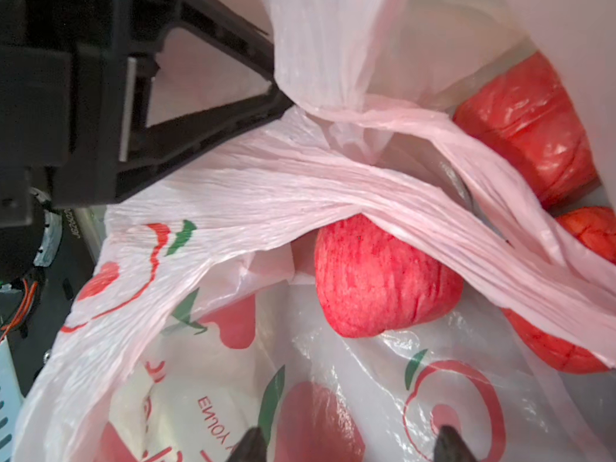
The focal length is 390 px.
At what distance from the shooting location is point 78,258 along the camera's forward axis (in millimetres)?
291

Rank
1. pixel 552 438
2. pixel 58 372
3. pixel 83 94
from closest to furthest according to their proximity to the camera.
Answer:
1. pixel 83 94
2. pixel 58 372
3. pixel 552 438

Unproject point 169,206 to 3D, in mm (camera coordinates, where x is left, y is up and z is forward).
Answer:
(49, 9, 151)

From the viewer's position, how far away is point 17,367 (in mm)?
286

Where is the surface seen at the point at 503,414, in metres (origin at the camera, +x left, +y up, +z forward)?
(-0.091, -0.079, 0.175)

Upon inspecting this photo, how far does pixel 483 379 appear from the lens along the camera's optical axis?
181 mm

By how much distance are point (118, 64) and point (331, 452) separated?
182mm

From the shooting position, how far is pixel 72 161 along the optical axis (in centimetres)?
11.3

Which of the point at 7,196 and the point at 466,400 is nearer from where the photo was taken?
the point at 7,196

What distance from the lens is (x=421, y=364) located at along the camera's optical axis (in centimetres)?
19.2

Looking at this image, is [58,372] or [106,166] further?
[58,372]

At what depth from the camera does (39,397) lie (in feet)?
0.45

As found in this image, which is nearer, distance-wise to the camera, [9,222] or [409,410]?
[9,222]

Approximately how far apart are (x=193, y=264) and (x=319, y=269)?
50 millimetres

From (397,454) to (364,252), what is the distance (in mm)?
100

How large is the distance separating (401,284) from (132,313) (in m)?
0.10

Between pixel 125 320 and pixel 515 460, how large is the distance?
171mm

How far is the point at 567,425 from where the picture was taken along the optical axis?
0.542ft

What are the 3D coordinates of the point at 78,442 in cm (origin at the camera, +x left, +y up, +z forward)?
(7.0, -6.1, 13.3)

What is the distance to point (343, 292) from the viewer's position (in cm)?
15.9

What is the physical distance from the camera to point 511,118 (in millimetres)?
142

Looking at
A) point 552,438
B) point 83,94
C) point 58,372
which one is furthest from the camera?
point 552,438

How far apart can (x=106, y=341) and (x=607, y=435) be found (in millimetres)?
203
